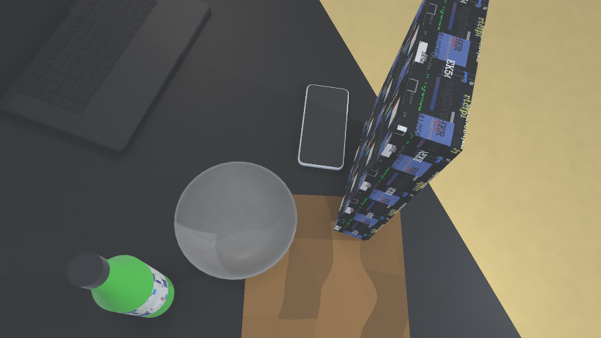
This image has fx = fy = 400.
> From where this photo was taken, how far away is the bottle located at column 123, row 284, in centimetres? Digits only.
40.5
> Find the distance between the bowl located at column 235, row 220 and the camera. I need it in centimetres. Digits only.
61.3
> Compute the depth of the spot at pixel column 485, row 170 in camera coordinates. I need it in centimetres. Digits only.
153.7
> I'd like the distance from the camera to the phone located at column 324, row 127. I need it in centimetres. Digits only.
68.4
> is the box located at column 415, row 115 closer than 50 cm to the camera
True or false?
true
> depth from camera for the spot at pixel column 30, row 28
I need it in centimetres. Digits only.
66.2
